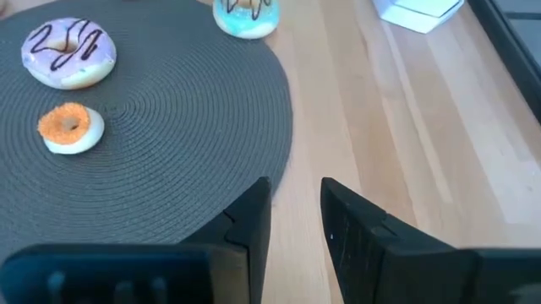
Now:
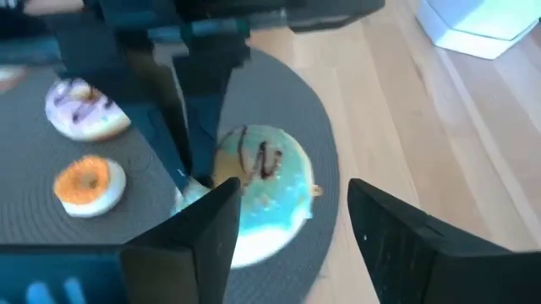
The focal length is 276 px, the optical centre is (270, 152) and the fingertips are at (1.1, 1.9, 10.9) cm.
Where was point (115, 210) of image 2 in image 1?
[95, 149]
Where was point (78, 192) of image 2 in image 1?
[61, 134]
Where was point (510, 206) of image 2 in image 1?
[420, 152]
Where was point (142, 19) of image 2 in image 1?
out of view
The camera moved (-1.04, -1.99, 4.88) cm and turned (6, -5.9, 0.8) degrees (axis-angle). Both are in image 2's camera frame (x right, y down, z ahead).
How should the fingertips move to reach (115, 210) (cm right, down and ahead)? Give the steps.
Match in image 1: (95, 149)
Lens distortion: small
Corrected for the turn = (95, 149) rotated by (-6, 5.9, -0.8) degrees = (132, 179)
Disparity in y = 179 - 210 = -31 px
Pixels from centre = 179 - 152 = 27 px
Depth = (focal length * move down - pixels from centre * move ahead) / disparity = (276 * (-1.99) - 27 * 4.88) / (-31) = (-549.24 - 131.76) / (-31) = -681 / (-31) = 22.0 cm
Right of the camera ~ -12.5 cm
Down from the camera ~ 4.7 cm
Offset = (right, down, depth) - fingertips = (-12.5, 4.7, 22.0) - (1.1, 1.9, 10.9) = (-13.6, 2.8, 11.1) cm
If I closed now, would that point be between the fingertips? no
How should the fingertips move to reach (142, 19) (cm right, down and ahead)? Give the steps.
Match in image 1: out of view, so can't triangulate
Depth by eye ~ 10.2 cm
Right of the camera = (x - centre x) * depth / focal length = (142 - 270) * 10.2 / 276 = -4.7 cm
Down from the camera = (y - centre y) * depth / focal length = (19 - 152) * 10.2 / 276 = -4.9 cm
Offset = (right, down, depth) - fingertips = (-4.7, -4.9, 10.2) - (1.1, 1.9, 10.9) = (-5.8, -6.8, -0.7) cm
If I closed now, would that point be between the fingertips? no
